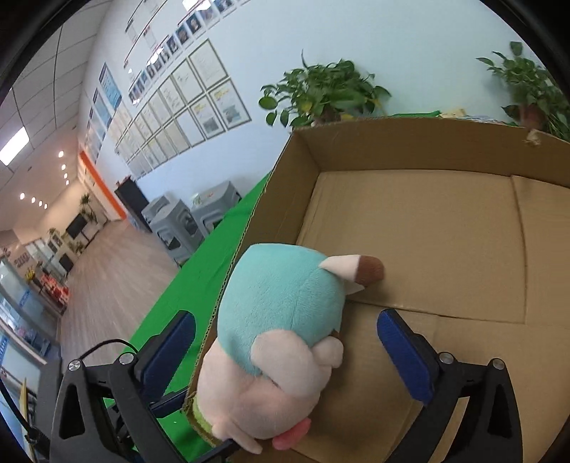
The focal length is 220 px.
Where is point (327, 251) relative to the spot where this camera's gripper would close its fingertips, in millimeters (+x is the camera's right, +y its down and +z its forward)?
(39, -29, 90)

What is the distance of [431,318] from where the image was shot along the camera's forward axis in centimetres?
14.4

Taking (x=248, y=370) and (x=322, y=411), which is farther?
(x=322, y=411)

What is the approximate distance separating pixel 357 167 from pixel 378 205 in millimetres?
62

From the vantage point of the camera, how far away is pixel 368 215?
0.218m

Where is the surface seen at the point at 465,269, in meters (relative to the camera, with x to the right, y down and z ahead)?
(0.160, 0.023, 0.149)

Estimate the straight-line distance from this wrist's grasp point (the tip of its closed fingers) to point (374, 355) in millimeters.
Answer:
91

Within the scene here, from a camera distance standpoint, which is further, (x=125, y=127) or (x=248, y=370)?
(x=125, y=127)

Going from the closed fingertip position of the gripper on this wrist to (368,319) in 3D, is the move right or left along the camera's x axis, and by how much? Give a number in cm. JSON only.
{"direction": "right", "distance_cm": 6.8}

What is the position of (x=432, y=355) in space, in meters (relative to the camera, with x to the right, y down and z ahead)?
(0.056, 0.043, 0.063)

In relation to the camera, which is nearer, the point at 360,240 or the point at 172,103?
the point at 360,240

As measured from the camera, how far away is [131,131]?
5.865 feet

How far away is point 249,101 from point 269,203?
120.5 cm

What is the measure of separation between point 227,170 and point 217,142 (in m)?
0.249

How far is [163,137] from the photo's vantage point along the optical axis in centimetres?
165.1

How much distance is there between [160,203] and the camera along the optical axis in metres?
2.279

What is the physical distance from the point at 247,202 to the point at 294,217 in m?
0.382

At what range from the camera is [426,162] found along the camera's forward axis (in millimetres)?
197

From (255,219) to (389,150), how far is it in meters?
0.164

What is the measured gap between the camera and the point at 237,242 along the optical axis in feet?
1.540

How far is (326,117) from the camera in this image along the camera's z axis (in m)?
0.666

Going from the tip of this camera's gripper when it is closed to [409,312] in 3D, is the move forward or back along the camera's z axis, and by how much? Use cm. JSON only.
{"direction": "forward", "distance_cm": 2.8}

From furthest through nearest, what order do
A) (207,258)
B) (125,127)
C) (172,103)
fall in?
(125,127), (172,103), (207,258)

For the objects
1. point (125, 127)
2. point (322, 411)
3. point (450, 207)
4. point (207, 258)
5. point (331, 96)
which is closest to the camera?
point (322, 411)

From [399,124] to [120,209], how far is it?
208.18 inches

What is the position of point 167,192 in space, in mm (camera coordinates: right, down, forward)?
(-1499, -646, 2394)

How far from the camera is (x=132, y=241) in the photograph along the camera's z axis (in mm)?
3040
